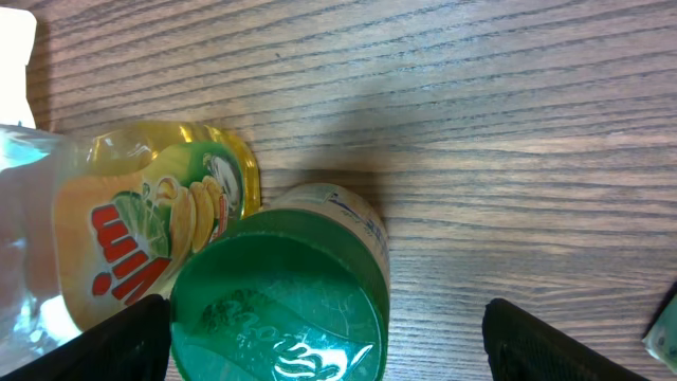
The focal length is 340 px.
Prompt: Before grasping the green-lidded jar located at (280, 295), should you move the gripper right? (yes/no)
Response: No.

